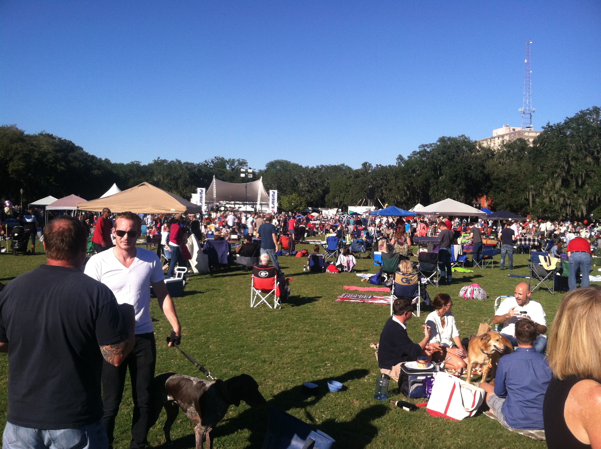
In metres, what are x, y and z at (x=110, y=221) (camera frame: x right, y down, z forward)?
(-4.05, -0.06, 9.10)

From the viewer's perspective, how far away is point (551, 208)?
41.2 metres

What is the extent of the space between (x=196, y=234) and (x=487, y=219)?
30214mm

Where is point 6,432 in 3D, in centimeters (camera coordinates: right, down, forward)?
(-132, 93, 192)

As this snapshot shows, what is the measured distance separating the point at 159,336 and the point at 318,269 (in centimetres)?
801

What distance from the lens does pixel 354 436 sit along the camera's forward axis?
3.83 meters

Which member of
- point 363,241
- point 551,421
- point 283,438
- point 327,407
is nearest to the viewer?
point 551,421

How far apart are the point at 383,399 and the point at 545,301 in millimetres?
7193

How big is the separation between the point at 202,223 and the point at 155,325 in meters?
18.8

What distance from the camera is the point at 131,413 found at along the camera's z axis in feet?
13.7

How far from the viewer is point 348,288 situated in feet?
37.0

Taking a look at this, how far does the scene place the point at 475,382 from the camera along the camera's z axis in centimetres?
517

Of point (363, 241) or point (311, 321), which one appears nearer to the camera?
point (311, 321)

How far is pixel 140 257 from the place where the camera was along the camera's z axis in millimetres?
3301

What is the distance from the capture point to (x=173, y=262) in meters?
11.1

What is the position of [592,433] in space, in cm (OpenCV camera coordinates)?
(101, 72, 148)

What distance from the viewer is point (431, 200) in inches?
2167

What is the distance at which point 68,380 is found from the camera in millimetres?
1898

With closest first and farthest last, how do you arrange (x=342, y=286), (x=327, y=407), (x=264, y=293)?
(x=327, y=407) → (x=264, y=293) → (x=342, y=286)

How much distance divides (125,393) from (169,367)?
773 millimetres

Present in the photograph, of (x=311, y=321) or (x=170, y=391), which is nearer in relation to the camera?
(x=170, y=391)

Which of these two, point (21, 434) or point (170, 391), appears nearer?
point (21, 434)

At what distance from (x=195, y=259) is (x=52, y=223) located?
11.2 m
